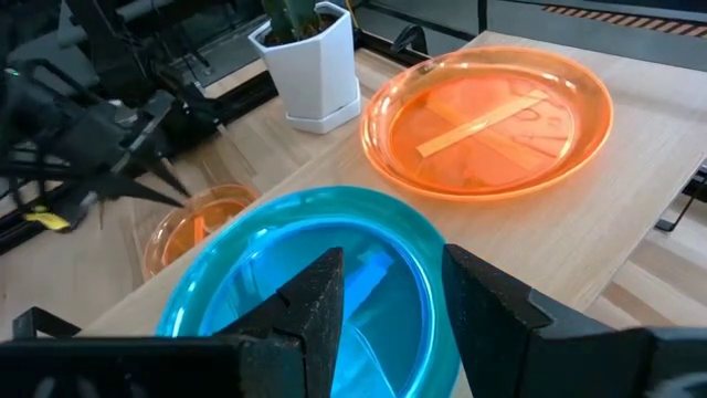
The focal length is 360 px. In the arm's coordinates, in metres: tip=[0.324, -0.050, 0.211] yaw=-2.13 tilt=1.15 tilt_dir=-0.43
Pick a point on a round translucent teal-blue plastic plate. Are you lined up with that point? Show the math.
Round translucent teal-blue plastic plate: pixel (399, 357)
Going straight down, the gripper lands at: (424, 333)
Error right in the picture ≈ -0.013 m
Error up in the picture ≈ -0.006 m
Picture right, in the arm's axes = (cos(yaw), sin(yaw)) = (cos(-2.13), sin(-2.13)) = (-0.531, -0.848)
Picture up, in the arm's axes = (-sin(yaw), cos(yaw)) = (0.848, -0.531)
Move = error right × picture right + error up × picture up = -0.013 × (-0.531, -0.848) + (-0.006) × (0.848, -0.531) = (0.002, 0.014) m
Goal = tip + move = (0.324, -0.050) + (0.002, 0.014) = (0.326, -0.036) m
Length of the move = √(0.002² + 0.014²) = 0.014 m
Lined up (within 0.02 m)? 0.014 < 0.02, so yes
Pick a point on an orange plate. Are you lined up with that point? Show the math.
Orange plate: pixel (487, 122)
Going straight down, the gripper lands at: (424, 333)
Error right in the picture ≈ 0.057 m
Error up in the picture ≈ 0.146 m
Picture right, in the arm's axes = (cos(yaw), sin(yaw)) = (cos(-2.13), sin(-2.13)) = (-0.531, -0.848)
Picture up, in the arm's axes = (-sin(yaw), cos(yaw)) = (0.848, -0.531)
Move = error right × picture right + error up × picture up = 0.057 × (-0.531, -0.848) + 0.146 × (0.848, -0.531) = (0.094, -0.126) m
Goal = tip + move = (0.324, -0.050) + (0.094, -0.126) = (0.418, -0.176) m
Length of the move = √(0.094² + (-0.126)²) = 0.157 m
Lined up (within 0.02 m)? 0.157 ≥ 0.02, so no
